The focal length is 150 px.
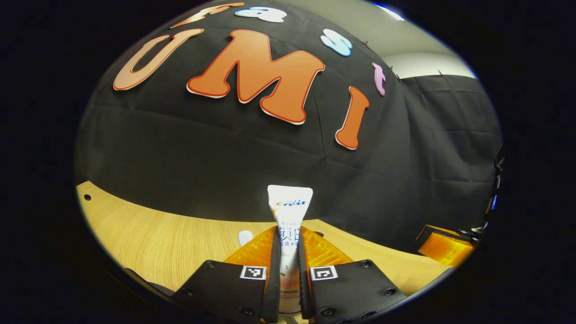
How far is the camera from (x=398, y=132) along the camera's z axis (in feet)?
2.327

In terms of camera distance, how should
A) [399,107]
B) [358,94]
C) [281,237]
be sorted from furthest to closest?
[399,107] → [358,94] → [281,237]

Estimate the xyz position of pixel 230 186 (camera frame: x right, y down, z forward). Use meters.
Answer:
(-0.176, 0.082, 0.407)

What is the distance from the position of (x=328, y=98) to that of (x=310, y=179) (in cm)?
38.1

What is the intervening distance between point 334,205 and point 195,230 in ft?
2.054

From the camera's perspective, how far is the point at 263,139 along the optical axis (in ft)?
1.404

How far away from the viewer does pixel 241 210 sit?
441 millimetres

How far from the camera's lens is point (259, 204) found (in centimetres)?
47.0

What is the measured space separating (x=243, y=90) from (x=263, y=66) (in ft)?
0.379

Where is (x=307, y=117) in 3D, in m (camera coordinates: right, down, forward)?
(0.071, -0.188, 0.483)

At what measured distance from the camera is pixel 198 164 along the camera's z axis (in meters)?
0.345

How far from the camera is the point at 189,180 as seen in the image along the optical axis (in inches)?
13.29

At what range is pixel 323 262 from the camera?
0.218 feet

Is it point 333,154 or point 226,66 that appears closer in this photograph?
point 226,66

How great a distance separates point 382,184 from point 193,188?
91.5 centimetres

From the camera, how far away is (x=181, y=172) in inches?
12.65

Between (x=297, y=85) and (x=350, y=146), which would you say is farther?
(x=350, y=146)

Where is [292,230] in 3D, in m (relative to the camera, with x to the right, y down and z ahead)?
(0.004, 0.064, 0.109)

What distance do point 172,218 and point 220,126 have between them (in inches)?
14.15

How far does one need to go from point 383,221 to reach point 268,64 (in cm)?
100.7

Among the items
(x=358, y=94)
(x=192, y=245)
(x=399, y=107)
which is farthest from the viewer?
(x=399, y=107)

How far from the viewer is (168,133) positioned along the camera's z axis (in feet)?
0.916

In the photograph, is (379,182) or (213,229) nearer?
(213,229)
